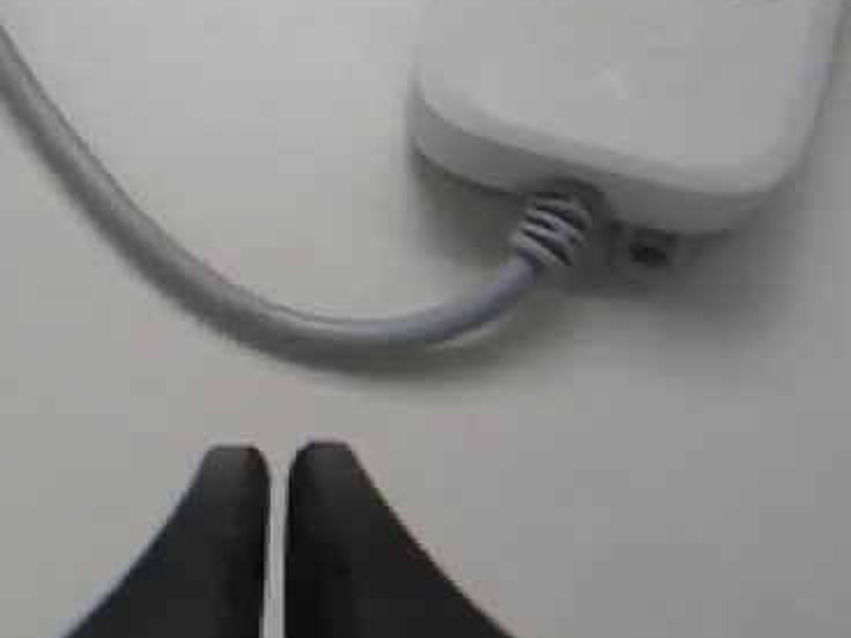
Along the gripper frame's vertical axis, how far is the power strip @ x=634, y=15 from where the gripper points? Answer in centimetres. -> 4.2 cm up
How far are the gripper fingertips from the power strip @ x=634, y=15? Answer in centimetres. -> Approx. 13.4 cm
